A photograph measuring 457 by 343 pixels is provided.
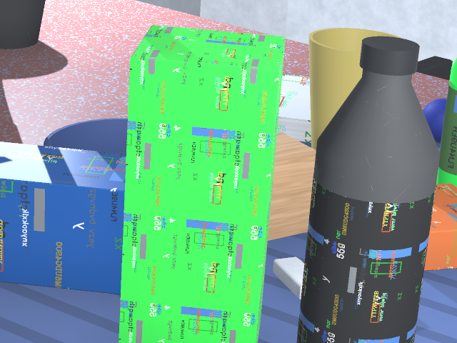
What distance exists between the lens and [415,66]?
1.990 ft

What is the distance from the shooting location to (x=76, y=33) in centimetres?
134.0

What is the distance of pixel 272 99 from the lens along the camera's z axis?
587 mm

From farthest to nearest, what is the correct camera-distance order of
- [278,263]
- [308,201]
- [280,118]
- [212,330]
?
[280,118] → [308,201] → [278,263] → [212,330]

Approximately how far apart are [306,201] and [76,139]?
0.694 ft

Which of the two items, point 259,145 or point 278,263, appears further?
point 278,263

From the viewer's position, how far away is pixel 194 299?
0.630m

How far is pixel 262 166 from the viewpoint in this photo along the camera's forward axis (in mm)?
600

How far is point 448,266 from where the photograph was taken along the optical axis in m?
0.804

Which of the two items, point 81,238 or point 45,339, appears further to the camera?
point 81,238

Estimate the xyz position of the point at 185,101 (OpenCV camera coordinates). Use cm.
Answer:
(-2.2, -3.6, 59.2)

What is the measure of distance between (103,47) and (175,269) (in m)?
0.700

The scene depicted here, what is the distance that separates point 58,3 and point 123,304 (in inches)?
35.45

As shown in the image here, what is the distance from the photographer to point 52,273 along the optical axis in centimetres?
73.4

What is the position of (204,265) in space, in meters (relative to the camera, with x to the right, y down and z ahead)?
(-0.013, 0.050, 0.623)

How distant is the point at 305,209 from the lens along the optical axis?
0.840 metres

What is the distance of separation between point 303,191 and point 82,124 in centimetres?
21.5
